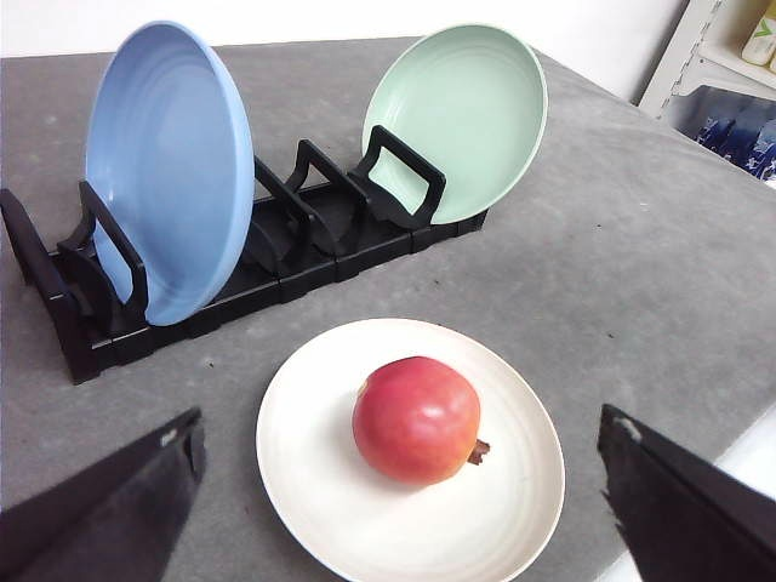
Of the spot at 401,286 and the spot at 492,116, the spot at 492,116 is higher.
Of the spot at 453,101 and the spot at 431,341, the spot at 453,101 is higher.
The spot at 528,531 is 1.7cm above the table.
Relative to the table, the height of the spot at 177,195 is 8.1cm.
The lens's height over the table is 33.7cm.
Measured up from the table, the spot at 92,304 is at 1.8cm.
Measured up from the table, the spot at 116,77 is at 13.0cm.
